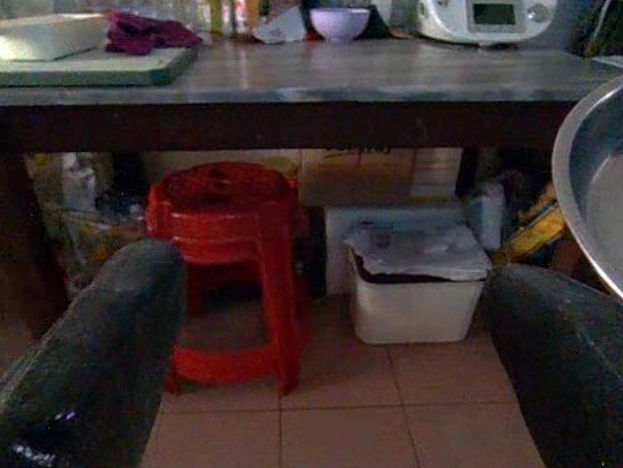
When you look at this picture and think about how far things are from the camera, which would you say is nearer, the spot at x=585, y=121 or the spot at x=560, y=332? The spot at x=560, y=332.
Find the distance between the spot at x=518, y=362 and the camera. ~3.4 inches.
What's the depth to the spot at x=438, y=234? ~46.5 inches.
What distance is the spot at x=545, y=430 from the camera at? ~3.1 inches.
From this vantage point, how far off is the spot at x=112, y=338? ~2.7 inches.
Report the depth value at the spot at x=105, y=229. ~40.9 inches.
